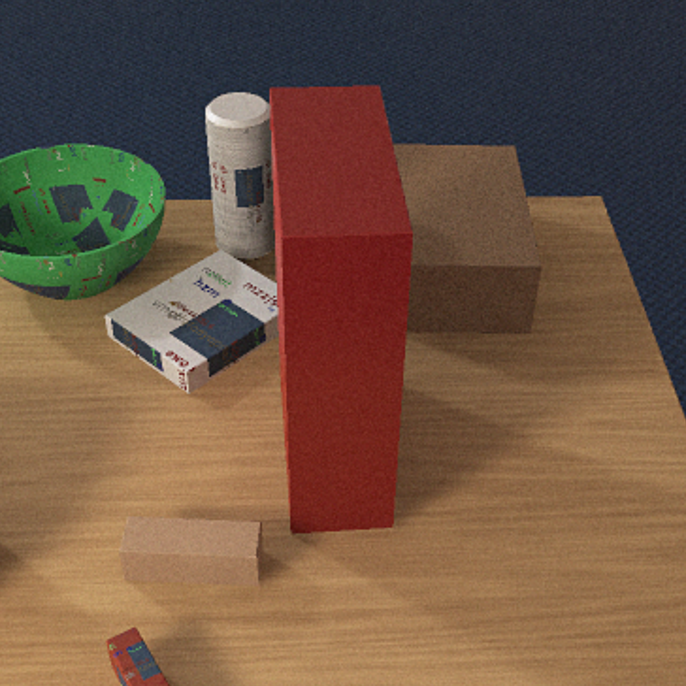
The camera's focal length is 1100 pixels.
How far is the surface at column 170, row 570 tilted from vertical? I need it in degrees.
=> approx. 0°
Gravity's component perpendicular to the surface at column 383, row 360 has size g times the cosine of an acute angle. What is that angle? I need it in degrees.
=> approx. 90°
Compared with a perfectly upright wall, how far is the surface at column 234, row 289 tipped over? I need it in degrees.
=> approx. 90°
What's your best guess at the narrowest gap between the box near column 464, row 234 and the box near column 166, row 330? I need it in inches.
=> approx. 2.9 inches
